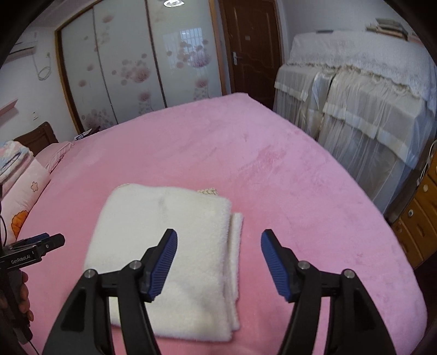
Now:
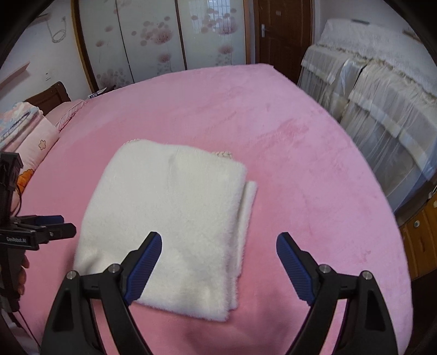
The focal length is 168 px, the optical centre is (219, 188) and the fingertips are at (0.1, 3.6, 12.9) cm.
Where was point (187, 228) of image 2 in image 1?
[182, 262]
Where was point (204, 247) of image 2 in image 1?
[200, 278]
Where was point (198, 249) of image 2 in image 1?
[195, 280]
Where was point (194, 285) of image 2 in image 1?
[196, 312]
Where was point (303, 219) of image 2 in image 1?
[290, 240]
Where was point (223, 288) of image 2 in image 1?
[223, 311]
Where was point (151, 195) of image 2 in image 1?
[148, 235]
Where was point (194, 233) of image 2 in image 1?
[189, 266]
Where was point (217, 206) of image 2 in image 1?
[208, 240]
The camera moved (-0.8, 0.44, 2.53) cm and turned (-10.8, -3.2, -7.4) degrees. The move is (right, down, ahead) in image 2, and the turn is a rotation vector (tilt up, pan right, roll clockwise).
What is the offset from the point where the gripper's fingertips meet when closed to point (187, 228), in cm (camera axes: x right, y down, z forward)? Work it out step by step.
Same point in image 1: (182, 262)
Lens distortion: small
With the camera's turn undone = (182, 262) rotated by (10.8, 3.2, 7.4) degrees = (187, 222)
Parallax in y = 222 - 228 = -6 px, too small to triangulate
Depth ≈ 22.6 cm
Right of the camera ≈ -4.5 cm
Down from the camera ≈ 5.5 cm
From the fingertips = (right, down, depth) - fingertips = (-4.5, 5.5, 22.6) - (0.1, 3.6, 12.9) = (-4.6, 1.9, 9.7) cm
Would closing now pinch that exact spot? no
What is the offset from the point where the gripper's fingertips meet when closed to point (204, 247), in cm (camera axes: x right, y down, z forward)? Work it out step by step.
Same point in image 1: (200, 278)
Lens distortion: too large to triangulate
Depth ≈ 21.1 cm
Right of the camera ≈ -2.0 cm
Down from the camera ≈ 7.8 cm
From the fingertips = (right, down, depth) - fingertips = (-2.0, 7.8, 21.1) - (0.1, 3.6, 12.9) = (-2.1, 4.2, 8.2) cm
Would closing now pinch that exact spot? no
